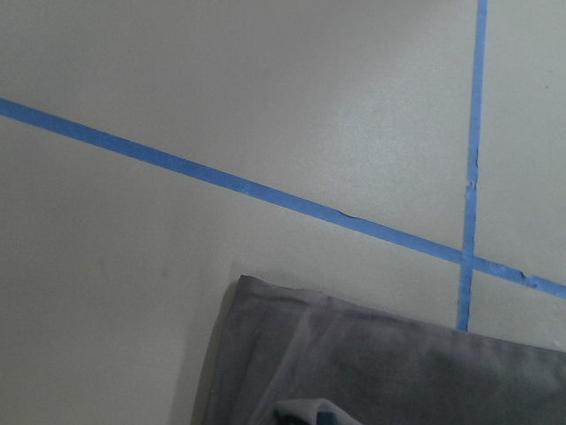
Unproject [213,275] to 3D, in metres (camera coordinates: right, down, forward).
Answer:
(-0.041, 0.037, 0.245)

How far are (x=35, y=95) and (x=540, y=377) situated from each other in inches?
14.88

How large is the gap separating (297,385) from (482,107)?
0.27 meters

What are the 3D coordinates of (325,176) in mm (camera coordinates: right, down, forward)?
(29, -25, 285)

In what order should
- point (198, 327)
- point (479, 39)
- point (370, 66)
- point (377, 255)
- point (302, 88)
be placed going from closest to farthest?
point (198, 327), point (377, 255), point (302, 88), point (370, 66), point (479, 39)

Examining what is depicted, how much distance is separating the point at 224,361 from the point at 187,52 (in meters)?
0.20

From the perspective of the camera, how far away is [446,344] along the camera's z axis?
271 mm

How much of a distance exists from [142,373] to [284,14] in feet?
0.88

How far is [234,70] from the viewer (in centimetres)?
29.1

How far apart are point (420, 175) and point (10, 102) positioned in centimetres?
27.4

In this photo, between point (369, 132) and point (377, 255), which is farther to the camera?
point (369, 132)

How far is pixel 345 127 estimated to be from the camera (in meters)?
0.30

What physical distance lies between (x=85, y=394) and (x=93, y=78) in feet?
0.61

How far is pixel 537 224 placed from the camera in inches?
12.75

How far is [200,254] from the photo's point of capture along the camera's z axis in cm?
24.7

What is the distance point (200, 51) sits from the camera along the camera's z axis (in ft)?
0.94

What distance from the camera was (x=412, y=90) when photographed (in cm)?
32.9

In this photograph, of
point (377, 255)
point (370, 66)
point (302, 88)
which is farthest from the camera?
point (370, 66)

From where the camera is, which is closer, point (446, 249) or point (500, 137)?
point (446, 249)

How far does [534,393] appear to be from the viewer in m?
0.28

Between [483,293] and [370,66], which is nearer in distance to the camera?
[483,293]

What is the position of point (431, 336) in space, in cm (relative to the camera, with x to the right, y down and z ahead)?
(9.7, 8.1, 27.0)

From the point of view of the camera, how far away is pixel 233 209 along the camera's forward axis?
0.854 feet
